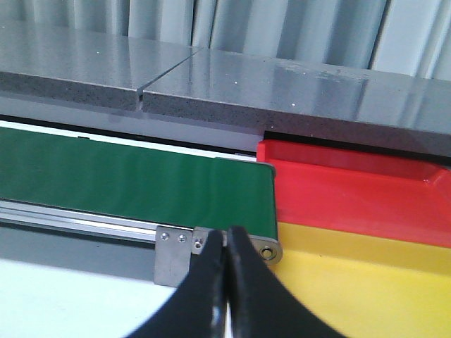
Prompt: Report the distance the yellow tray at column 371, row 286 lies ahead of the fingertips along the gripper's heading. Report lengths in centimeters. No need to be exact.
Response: 20 cm

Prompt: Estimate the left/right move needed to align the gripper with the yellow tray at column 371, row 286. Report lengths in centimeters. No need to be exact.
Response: right 15 cm

